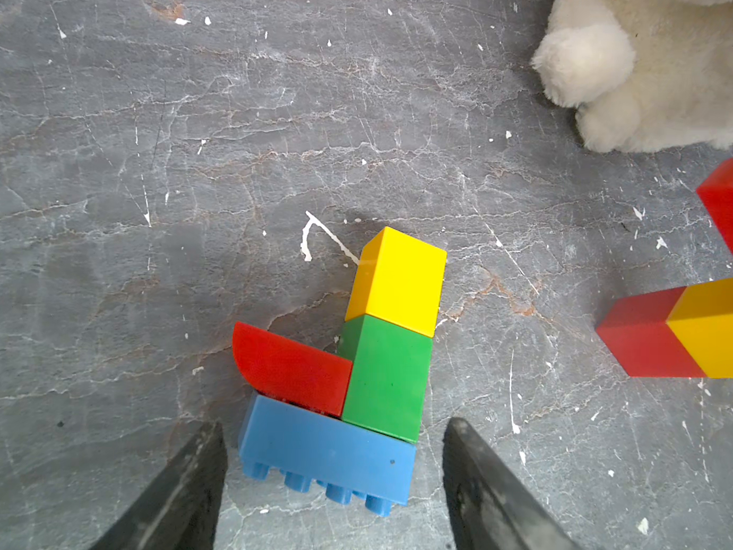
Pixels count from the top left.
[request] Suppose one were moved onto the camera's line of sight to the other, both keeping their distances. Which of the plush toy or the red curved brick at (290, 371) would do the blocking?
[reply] the red curved brick
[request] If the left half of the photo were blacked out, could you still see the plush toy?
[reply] yes
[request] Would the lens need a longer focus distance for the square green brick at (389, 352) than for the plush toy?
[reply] no
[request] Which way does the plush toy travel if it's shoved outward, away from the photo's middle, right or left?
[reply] right
